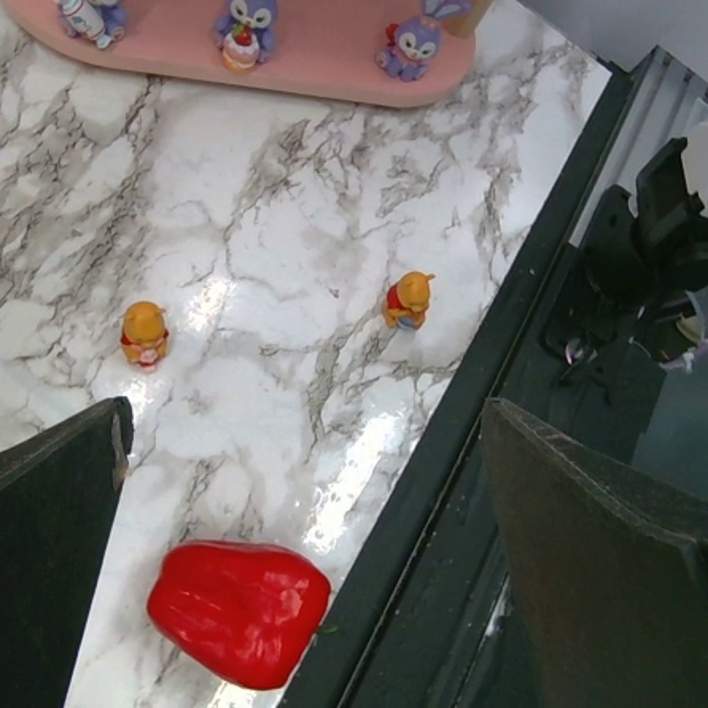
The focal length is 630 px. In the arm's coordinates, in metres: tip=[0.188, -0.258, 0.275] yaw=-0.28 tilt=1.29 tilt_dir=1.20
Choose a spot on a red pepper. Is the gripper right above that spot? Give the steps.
Red pepper: at (242, 605)
Spot straight below the gripper: (198, 525)
Offset right in the image ≈ 0.019 m
Offset up in the image ≈ -0.045 m
Image right, in the arm's axes = (cos(yaw), sin(yaw)) = (cos(-0.28), sin(-0.28)) = (0.961, -0.276)
Image up, in the arm's axes = (-sin(yaw), cos(yaw)) = (0.276, 0.961)
Move = offset right · image right + offset up · image up = 0.019 · (0.961, -0.276) + (-0.045) · (0.276, 0.961) = (0.006, -0.048) m
Goal = tip + move = (0.188, -0.258) + (0.006, -0.048) = (0.194, -0.306) m
Length of the move = √(0.006² + (-0.048)²) = 0.048 m
Lined up (within 0.02 m)? 0.048 ≥ 0.02, so no
